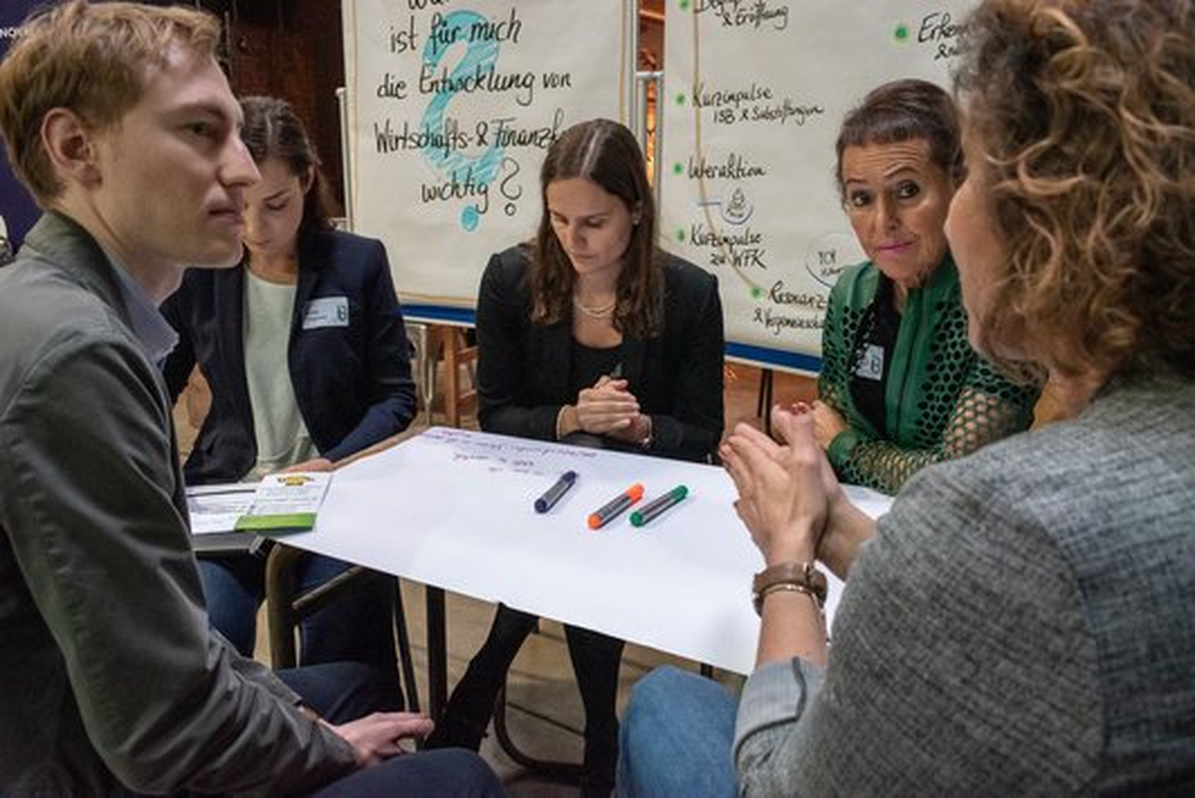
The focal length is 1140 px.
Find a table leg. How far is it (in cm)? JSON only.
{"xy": [436, 653], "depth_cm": 180.8}
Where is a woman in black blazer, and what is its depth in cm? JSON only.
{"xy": [293, 376], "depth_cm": 189.3}
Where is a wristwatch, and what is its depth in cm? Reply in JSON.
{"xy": [789, 583], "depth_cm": 111.8}
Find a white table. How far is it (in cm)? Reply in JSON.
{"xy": [555, 549], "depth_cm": 139.4}
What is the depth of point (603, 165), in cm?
186.5
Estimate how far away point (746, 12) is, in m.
2.368
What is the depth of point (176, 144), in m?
1.216
